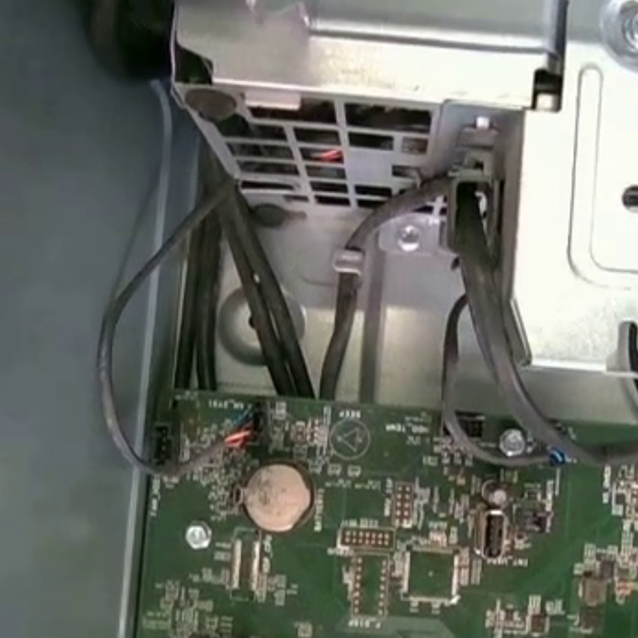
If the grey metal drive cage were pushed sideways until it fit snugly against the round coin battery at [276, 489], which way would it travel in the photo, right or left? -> left
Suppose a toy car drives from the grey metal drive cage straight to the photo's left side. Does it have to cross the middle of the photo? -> yes
